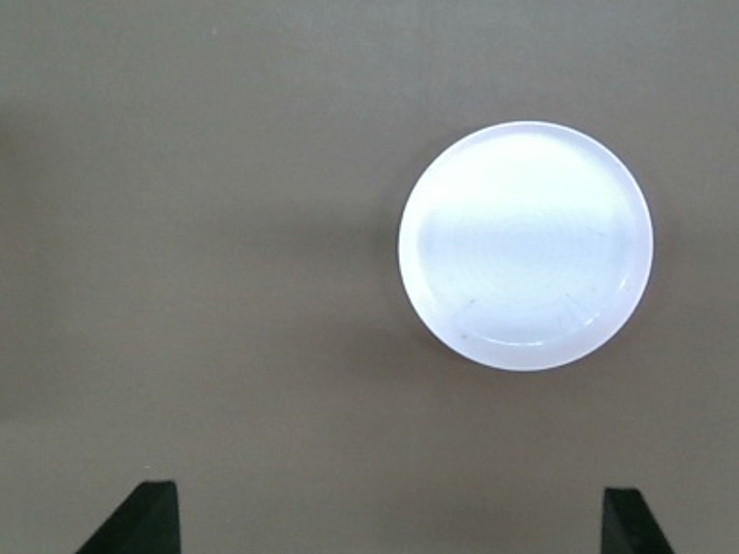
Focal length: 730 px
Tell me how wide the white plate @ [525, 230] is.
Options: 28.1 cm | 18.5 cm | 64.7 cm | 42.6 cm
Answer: 18.5 cm
